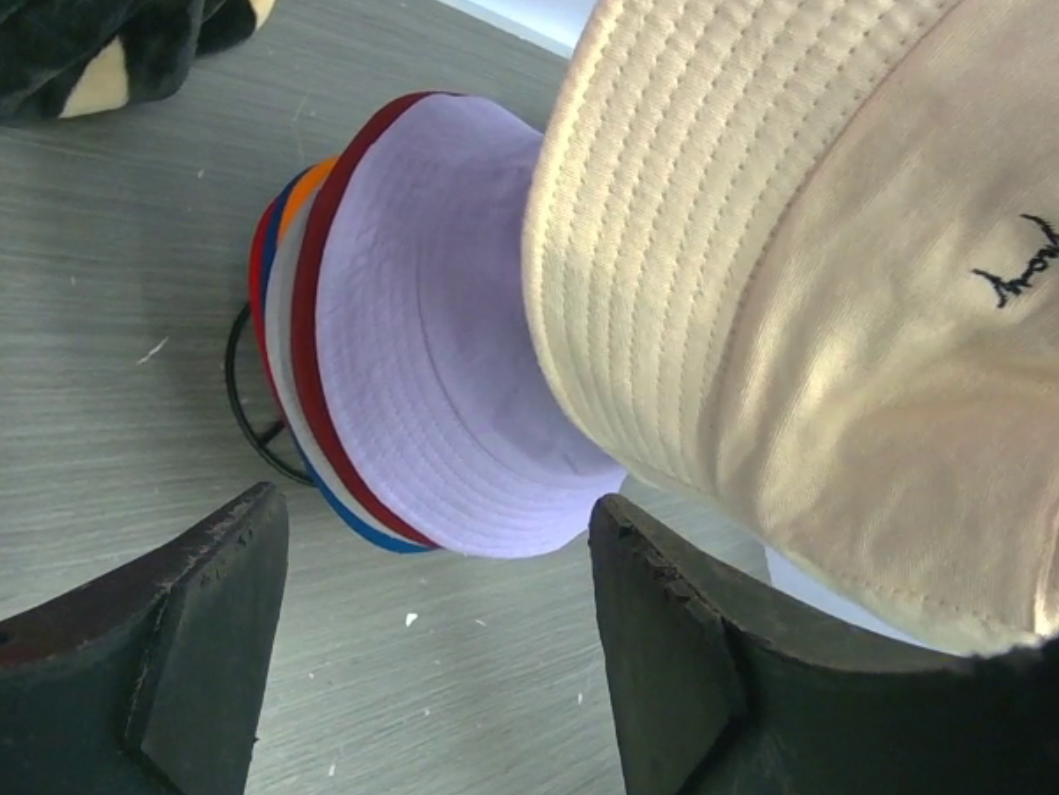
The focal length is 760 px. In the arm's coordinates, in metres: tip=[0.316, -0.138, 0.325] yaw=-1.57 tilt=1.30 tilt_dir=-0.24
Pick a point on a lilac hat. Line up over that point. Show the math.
Lilac hat: pixel (470, 452)
Spot straight below the gripper: (36, 607)
Gap right in the image ≈ 0.119 m
Gap up in the image ≈ 0.060 m
Image right, in the arm's axes = (cos(yaw), sin(yaw)) = (cos(-1.57), sin(-1.57)) = (0.001, -1.000)
Image up, in the arm's axes = (-sin(yaw), cos(yaw)) = (1.000, 0.001)
Move = gap right * image right + gap up * image up = 0.119 * (0.001, -1.000) + 0.060 * (1.000, 0.001) = (0.060, -0.119) m
Target = tip + move = (0.316, -0.138) + (0.060, -0.119) = (0.376, -0.257) m
Distance to move = sqrt(0.060^2 + (-0.119)^2) = 0.133 m
Already lined up (within 0.02 m)? 0.133 >= 0.02, so no
